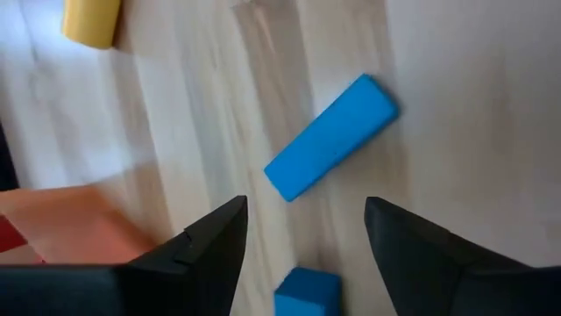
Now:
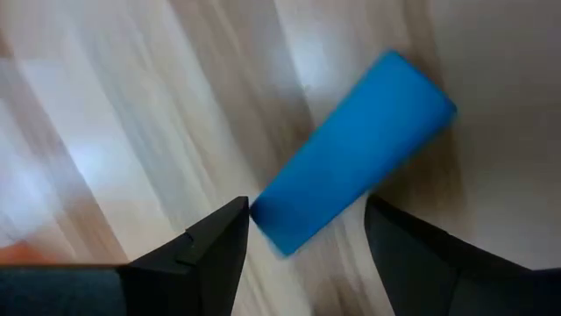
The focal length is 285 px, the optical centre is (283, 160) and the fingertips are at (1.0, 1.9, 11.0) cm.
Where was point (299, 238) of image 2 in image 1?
[294, 189]
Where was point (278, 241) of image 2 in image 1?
[281, 191]
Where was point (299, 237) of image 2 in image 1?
[294, 188]
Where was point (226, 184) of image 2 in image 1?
[252, 153]
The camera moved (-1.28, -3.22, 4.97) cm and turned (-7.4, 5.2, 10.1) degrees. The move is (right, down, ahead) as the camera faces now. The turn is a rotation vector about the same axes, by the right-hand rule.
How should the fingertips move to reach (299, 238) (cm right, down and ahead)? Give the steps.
Match in image 1: (294, 189)
Lens distortion: small
Without the rotation = (294, 189) rotated by (7.4, -5.2, -10.1) degrees = (270, 152)
Shift in y = 152 - 238 = -86 px
Pixels from centre = 152 - 160 = -8 px
Depth = (focal length * move down - pixels from centre * move ahead) / shift = (285 * (-3.22) - (-8) * 4.97) / (-86) = (-917.7 - (-39.76)) / (-86) = -877.94 / (-86) = 10.2 cm
Right of the camera = (x - centre x) * depth / focal length = (299 - 283) * 10.2 / 285 = 0.6 cm
Down from the camera = (y - centre y) * depth / focal length = (238 - 160) * 10.2 / 285 = 2.8 cm
From the fingertips = (right, down, depth) - fingertips = (0.6, 2.8, 10.2) - (1.0, 1.9, 11.0) = (-0.4, 0.9, -0.8) cm
Is that point where the fingertips would close? yes
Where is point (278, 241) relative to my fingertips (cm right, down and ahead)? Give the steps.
Match in image 1: (281, 191)
Lens distortion: small
Without the rotation = (281, 191) rotated by (7.4, -5.2, -10.1) degrees = (257, 156)
Shift in y = 156 - 241 = -85 px
Pixels from centre = 156 - 160 = -4 px
Depth = (focal length * move down - pixels from centre * move ahead) / shift = (285 * (-3.22) - (-4) * 4.97) / (-85) = (-917.7 - (-19.88)) / (-85) = -897.82 / (-85) = 10.6 cm
Right of the camera = (x - centre x) * depth / focal length = (278 - 283) * 10.6 / 285 = -0.2 cm
Down from the camera = (y - centre y) * depth / focal length = (241 - 160) * 10.6 / 285 = 3.0 cm
From the fingertips = (right, down, depth) - fingertips = (-0.2, 3.0, 10.6) - (1.0, 1.9, 11.0) = (-1.2, 1.1, -0.4) cm
Is that point where the fingertips would close? yes
